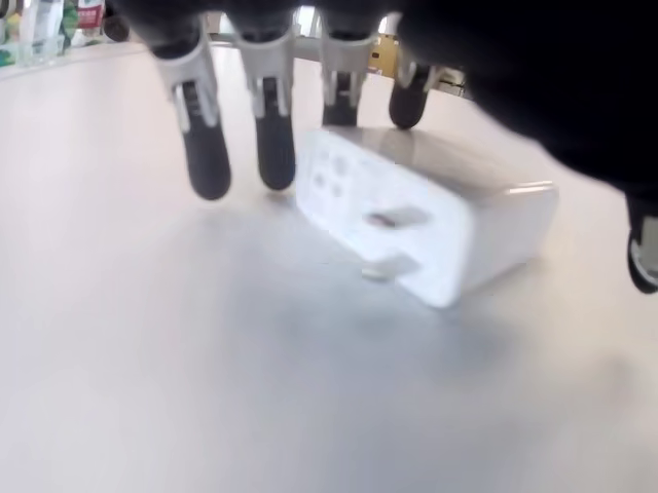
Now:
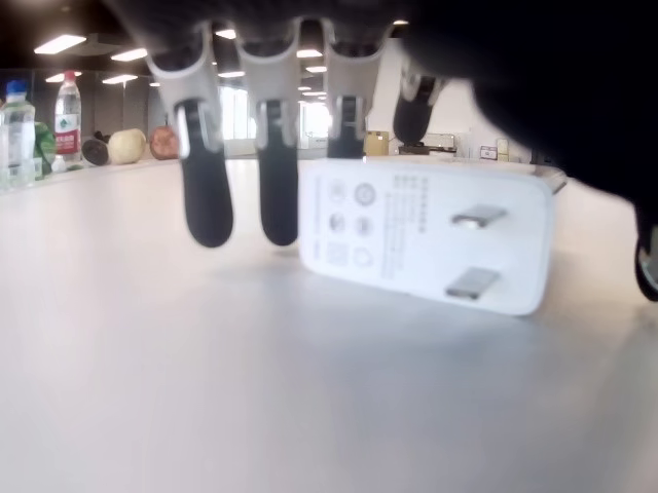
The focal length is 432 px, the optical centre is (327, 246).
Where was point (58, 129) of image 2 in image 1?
[81, 5]
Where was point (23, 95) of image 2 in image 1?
out of view
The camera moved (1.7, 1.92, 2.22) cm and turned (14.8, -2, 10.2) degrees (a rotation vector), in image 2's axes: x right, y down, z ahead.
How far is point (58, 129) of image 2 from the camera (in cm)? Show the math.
Match in image 1: (81, 5)
Lens distortion: too large to triangulate
Estimated depth ≈ 73.2 cm
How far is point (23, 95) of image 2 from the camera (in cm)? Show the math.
Match in image 1: out of view, so can't triangulate
Estimated depth ≈ 39.6 cm
